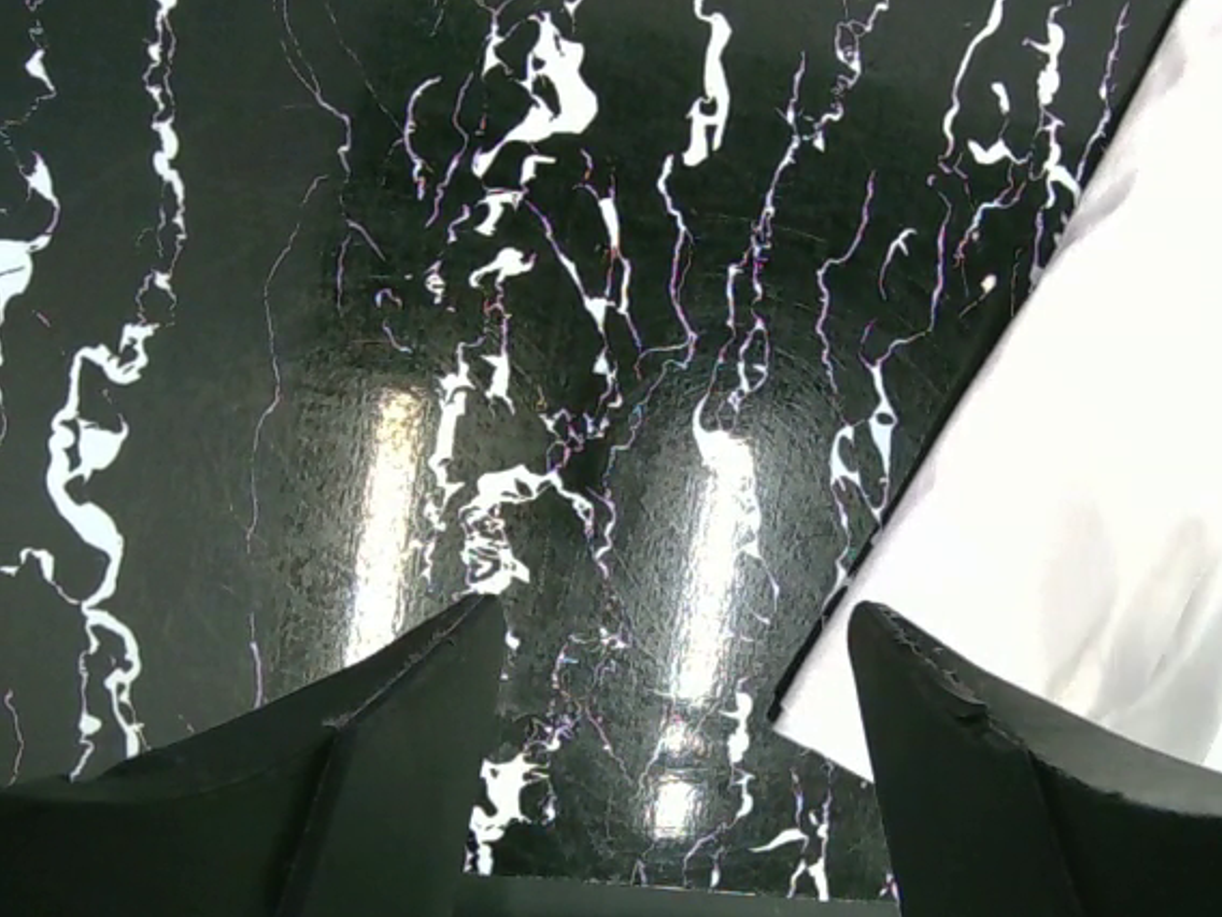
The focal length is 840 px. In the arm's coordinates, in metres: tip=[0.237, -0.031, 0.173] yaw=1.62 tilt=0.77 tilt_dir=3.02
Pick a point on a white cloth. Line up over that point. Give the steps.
White cloth: at (1141, 502)
Where the gripper would land: (609, 518)
Error right in the image: about 0.209 m
Error up in the image: about 0.008 m
Image right, in the arm's axes = (cos(yaw), sin(yaw)) = (cos(1.62), sin(1.62)) = (-0.049, 0.999)
Image up, in the arm's axes = (-sin(yaw), cos(yaw)) = (-0.999, -0.049)
Move = error right * image right + error up * image up = 0.209 * (-0.049, 0.999) + 0.008 * (-0.999, -0.049) = (-0.018, 0.208) m
New position = tip + move = (0.237, -0.031) + (-0.018, 0.208) = (0.219, 0.177) m
Distance to move = sqrt((-0.018)^2 + 0.208^2) = 0.209 m
Lined up to begin with (within 0.02 m)? 0.209 >= 0.02, so no
